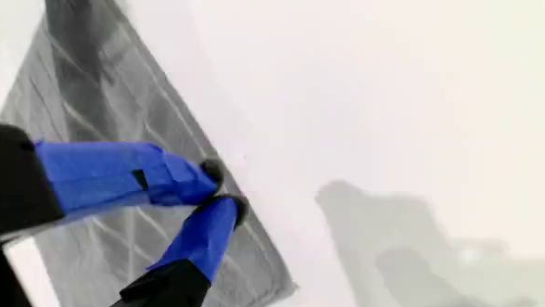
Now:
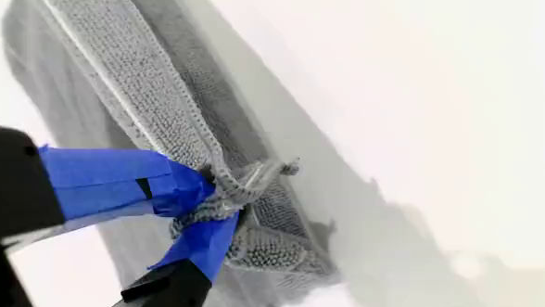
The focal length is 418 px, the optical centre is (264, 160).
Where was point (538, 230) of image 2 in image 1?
out of view
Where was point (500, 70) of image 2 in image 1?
out of view
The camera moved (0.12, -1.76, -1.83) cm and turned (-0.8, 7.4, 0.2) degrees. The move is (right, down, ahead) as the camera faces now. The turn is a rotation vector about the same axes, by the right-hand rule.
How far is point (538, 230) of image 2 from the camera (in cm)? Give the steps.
In image 1: out of view, so can't triangulate
Depth ≈ 14.1 cm
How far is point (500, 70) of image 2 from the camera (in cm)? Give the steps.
In image 1: out of view, so can't triangulate
Depth ≈ 14.0 cm
